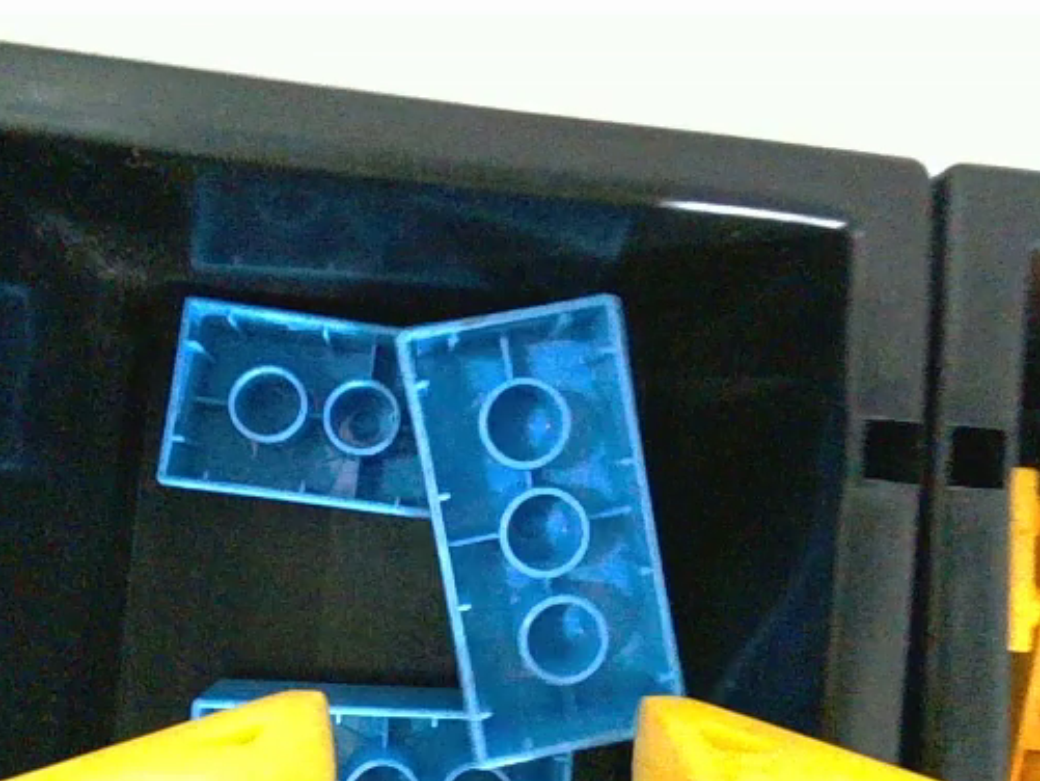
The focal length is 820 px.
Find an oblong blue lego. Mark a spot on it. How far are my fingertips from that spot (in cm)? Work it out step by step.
Where the fingertips would meet: pixel (485, 738), depth: about 9.5 cm
Oblong blue lego: pixel (524, 410), depth: about 12.0 cm
Ahead = object depth - fingertip depth = 12.0 - 9.5 = 2.5 cm
Right of the fingertips: about 0.6 cm
Down from the fingertips: about -4.1 cm
Straight-line distance = sqrt(ahead^2 + right^2 + down^2) = sqrt(2.5^2 + 0.6^2 + (-4.1)^2) = 4.8 cm
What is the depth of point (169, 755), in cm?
7.5
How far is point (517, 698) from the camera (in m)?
0.120
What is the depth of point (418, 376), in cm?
11.9
